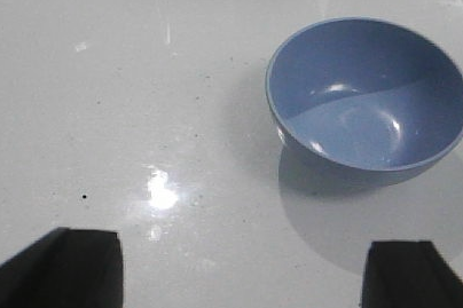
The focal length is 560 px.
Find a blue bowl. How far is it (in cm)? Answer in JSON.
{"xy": [369, 101], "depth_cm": 43.0}
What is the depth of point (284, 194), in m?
0.384
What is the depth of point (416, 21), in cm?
49.1
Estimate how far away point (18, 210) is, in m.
0.374
